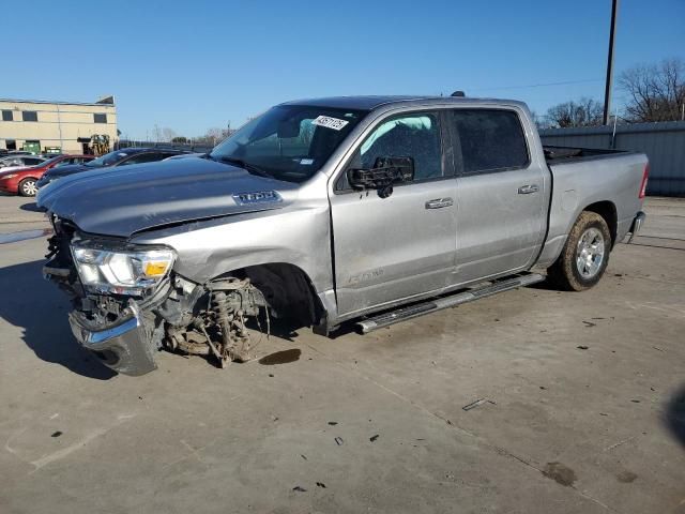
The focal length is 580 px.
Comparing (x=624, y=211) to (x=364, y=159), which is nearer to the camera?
(x=364, y=159)

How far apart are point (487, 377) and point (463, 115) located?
7.22 ft

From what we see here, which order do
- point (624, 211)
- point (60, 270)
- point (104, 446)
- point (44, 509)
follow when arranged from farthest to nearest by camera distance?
point (624, 211), point (60, 270), point (104, 446), point (44, 509)

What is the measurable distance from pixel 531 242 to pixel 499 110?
4.05 feet

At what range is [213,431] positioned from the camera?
3320 mm

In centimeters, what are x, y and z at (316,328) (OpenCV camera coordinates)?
(-19, 51, 416)

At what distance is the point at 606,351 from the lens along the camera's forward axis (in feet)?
14.9

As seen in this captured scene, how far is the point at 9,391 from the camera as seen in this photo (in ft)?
12.5

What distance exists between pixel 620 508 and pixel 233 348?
255 centimetres

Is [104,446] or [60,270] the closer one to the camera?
[104,446]

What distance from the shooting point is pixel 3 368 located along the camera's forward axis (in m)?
4.15

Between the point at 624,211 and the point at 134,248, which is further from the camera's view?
the point at 624,211

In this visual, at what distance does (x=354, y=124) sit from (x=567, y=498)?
274cm

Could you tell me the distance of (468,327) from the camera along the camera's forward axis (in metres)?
5.08

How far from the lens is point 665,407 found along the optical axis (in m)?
3.63

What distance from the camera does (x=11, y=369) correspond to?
13.6ft

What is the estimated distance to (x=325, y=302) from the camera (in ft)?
13.2

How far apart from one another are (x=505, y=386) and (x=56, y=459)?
2.76 meters

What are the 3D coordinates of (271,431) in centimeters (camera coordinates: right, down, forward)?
(-41, 100, 332)

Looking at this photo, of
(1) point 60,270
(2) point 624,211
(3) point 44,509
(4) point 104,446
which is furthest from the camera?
(2) point 624,211

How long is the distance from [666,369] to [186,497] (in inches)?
135

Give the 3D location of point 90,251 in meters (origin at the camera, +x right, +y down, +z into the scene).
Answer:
(-1.42, -0.03, 3.27)

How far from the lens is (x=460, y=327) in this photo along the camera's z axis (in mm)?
5078
